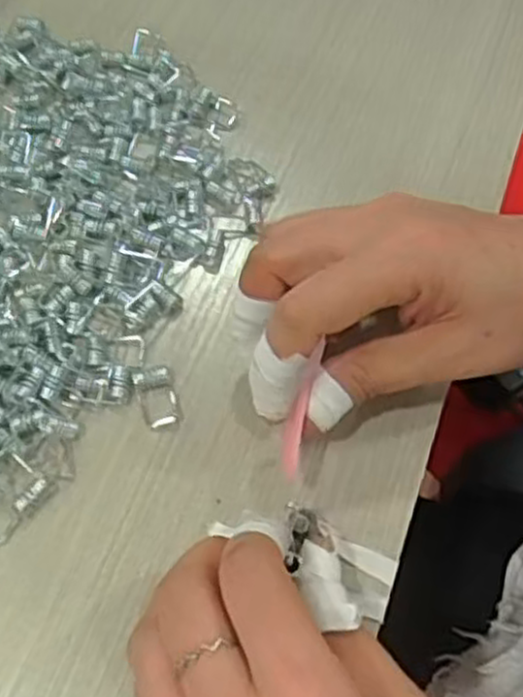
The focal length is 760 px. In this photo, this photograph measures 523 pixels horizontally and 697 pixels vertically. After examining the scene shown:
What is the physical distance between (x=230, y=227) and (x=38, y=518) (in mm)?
141

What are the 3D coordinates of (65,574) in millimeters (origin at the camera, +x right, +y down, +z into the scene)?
(-68, 77, 265)

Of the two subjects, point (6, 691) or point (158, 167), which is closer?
point (6, 691)

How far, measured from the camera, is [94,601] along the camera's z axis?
262 mm

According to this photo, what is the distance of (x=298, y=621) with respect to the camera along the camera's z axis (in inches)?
7.95

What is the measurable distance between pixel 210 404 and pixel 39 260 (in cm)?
9.4

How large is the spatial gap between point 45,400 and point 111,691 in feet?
0.33

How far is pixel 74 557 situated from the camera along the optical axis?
26.7cm

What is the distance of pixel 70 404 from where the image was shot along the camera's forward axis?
0.28 meters

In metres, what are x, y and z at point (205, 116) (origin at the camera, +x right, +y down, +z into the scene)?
(-0.027, -0.110, 0.347)

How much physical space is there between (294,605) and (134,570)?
0.08m

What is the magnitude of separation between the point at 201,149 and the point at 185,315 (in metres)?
0.08

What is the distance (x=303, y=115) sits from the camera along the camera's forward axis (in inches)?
14.25

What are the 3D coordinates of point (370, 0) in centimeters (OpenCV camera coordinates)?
(5.7, -18.4, 39.0)

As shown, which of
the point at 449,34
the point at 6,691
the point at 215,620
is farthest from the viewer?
the point at 449,34

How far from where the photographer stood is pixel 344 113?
362 mm

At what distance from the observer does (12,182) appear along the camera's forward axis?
32.4 centimetres

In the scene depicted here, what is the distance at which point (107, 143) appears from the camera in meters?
0.33

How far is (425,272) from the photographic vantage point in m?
0.23

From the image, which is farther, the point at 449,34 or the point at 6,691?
the point at 449,34

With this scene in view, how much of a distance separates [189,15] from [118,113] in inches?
3.37

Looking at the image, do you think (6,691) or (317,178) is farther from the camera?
(317,178)

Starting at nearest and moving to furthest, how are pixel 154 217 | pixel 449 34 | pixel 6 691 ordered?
pixel 6 691, pixel 154 217, pixel 449 34
